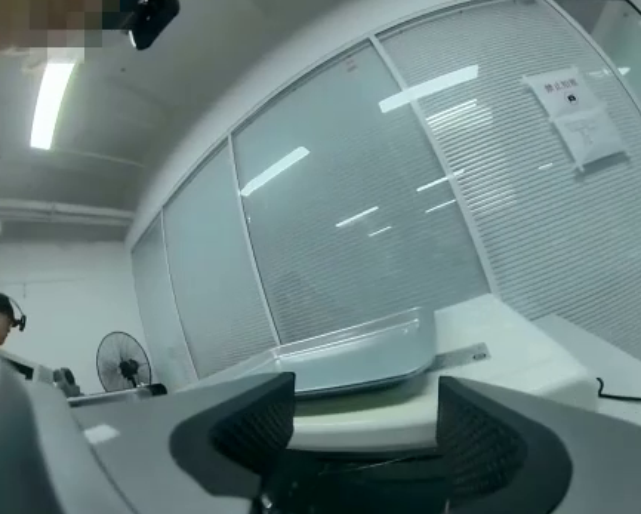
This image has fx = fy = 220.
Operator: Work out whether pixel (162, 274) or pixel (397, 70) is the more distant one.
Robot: Pixel (162, 274).
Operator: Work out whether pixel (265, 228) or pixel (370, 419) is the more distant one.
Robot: Pixel (265, 228).
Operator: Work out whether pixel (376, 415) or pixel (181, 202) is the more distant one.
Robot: Pixel (181, 202).
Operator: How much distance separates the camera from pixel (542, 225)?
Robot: ~560 millimetres.
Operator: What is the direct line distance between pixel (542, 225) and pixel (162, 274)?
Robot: ~2698 millimetres.
